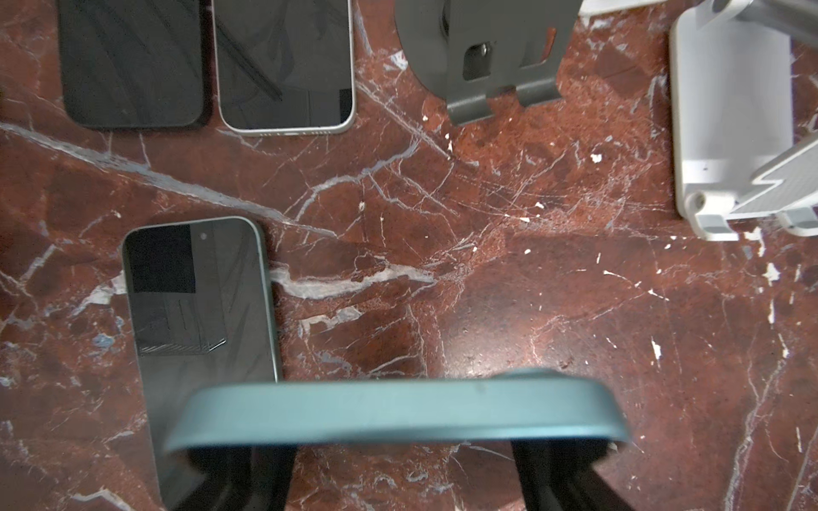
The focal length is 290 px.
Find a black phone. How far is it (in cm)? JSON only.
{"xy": [197, 274], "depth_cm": 15.0}
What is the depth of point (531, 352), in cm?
16.7
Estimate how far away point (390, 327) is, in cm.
16.3
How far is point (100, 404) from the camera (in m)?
0.158
